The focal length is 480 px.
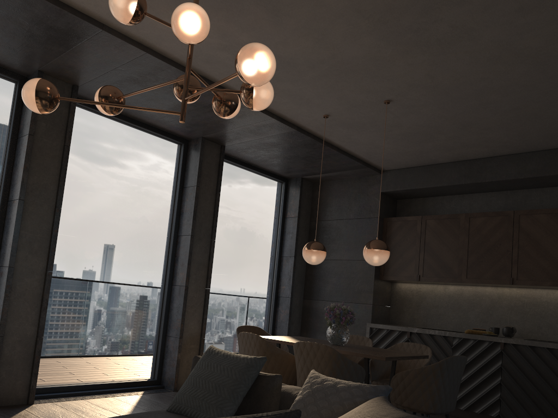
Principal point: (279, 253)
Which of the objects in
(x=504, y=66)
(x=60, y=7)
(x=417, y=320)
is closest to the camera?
(x=60, y=7)

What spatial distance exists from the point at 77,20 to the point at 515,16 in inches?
119

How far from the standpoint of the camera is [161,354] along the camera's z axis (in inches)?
222

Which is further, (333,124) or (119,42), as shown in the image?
(333,124)

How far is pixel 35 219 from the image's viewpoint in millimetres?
4375

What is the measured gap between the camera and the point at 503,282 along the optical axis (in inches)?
218

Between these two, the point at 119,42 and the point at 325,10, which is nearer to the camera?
the point at 325,10

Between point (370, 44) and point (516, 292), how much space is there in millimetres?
3699

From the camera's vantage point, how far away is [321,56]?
3.79 meters

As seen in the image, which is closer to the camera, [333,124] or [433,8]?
[433,8]

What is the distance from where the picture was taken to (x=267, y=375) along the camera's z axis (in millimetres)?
2829

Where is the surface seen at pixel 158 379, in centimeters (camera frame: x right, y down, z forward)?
(-140, 148, 562)

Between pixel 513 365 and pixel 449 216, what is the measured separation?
1936 millimetres

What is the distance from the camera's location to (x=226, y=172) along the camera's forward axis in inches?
255

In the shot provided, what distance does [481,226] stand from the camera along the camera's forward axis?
19.0 ft

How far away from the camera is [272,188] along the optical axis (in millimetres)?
7154

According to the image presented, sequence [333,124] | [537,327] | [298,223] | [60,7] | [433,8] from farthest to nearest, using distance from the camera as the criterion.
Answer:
1. [298,223]
2. [537,327]
3. [333,124]
4. [60,7]
5. [433,8]

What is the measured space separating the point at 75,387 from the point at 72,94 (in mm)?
2892

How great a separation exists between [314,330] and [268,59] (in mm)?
5318

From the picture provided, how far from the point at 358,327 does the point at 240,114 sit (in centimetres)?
329

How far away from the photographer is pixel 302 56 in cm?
381

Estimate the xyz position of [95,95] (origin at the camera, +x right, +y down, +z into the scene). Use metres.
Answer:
(-1.17, -1.01, 3.08)

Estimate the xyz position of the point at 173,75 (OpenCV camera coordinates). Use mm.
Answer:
(-935, -1565, 4246)
